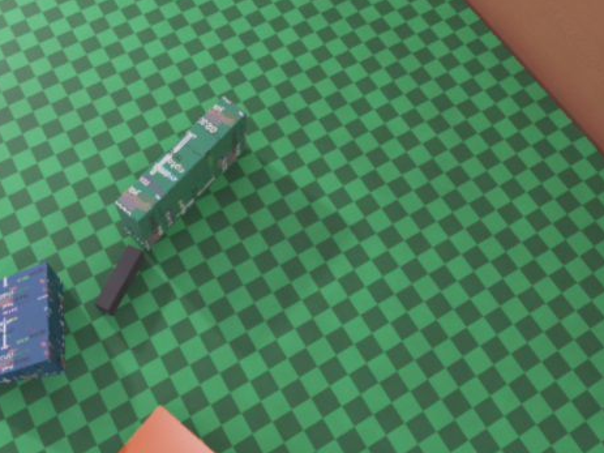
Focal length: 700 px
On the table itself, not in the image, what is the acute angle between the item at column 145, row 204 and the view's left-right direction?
51 degrees
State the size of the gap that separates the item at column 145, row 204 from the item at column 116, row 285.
0.3 in
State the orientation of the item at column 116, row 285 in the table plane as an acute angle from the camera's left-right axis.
67 degrees
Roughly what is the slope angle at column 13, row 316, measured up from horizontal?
31 degrees
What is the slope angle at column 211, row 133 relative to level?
1 degree
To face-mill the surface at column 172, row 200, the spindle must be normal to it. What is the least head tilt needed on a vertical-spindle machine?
90 degrees
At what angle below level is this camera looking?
68 degrees
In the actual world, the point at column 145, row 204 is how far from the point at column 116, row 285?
3.2 in
